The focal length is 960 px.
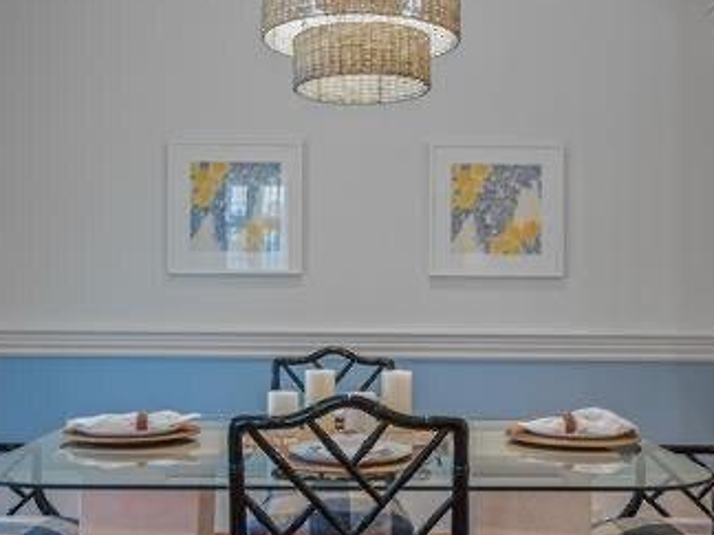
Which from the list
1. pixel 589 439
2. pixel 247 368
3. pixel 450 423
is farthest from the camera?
pixel 247 368

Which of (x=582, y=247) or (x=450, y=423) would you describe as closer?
(x=450, y=423)

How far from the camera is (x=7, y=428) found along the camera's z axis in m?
4.10

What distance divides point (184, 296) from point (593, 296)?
1.77 meters

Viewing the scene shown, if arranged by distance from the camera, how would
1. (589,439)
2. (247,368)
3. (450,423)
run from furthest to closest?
(247,368) → (589,439) → (450,423)

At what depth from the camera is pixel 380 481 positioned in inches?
78.5

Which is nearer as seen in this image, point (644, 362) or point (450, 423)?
point (450, 423)

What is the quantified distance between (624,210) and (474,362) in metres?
0.92

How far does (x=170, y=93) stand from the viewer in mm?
4165

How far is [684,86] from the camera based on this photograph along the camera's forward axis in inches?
165

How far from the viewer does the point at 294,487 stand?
5.63 feet

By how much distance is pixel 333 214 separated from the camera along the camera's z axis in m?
4.15

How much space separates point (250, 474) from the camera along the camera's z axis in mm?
1945

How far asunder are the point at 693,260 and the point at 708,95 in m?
0.72

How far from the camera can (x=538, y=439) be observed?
231cm

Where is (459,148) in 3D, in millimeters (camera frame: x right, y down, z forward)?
(439, -507, 4150)

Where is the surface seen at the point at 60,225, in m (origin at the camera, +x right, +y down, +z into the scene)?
(-1.27, -0.18, 4.15)

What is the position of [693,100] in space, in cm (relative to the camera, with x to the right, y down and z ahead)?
(145, -72, 420)

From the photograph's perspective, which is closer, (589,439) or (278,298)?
(589,439)

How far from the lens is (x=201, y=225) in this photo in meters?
4.13

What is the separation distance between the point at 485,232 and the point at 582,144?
570mm

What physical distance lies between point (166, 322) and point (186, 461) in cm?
209

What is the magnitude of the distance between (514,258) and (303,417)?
2660 mm
